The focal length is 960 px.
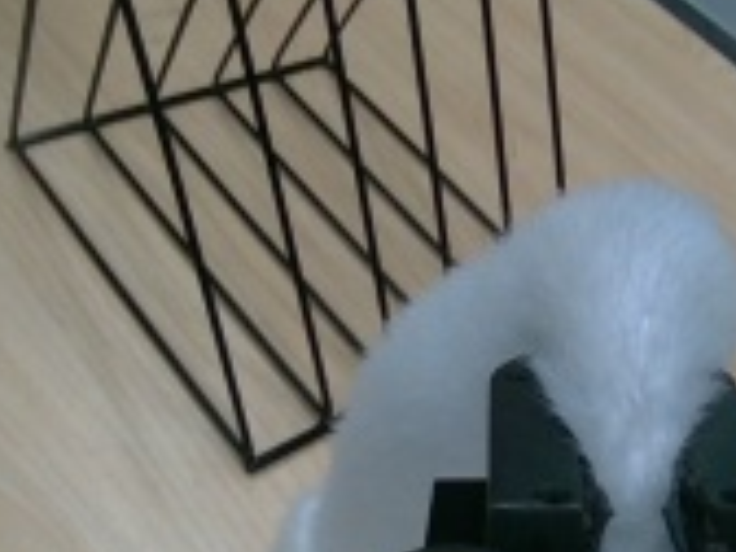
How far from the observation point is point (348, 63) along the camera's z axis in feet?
1.675

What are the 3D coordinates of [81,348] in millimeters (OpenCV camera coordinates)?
(-103, 28, 370)

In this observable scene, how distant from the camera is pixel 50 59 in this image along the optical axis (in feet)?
1.584

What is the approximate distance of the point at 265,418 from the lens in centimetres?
35.6

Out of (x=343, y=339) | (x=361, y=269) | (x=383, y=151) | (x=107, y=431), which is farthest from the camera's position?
(x=383, y=151)

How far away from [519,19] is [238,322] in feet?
0.914

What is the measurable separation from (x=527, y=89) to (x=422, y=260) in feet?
0.486

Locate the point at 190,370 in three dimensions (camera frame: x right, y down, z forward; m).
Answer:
(-0.064, 0.036, 0.368)

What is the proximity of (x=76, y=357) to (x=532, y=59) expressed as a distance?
30.0cm

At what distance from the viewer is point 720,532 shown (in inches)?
2.92

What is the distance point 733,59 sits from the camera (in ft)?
5.239

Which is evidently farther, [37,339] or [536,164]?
[536,164]

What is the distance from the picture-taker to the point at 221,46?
505mm

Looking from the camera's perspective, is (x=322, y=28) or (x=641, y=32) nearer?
(x=322, y=28)

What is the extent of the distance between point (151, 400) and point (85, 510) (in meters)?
0.047

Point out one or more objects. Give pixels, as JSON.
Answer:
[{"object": "rack", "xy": [256, 107]}]

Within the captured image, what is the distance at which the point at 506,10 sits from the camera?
1.859 feet

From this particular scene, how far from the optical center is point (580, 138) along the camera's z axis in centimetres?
49.3
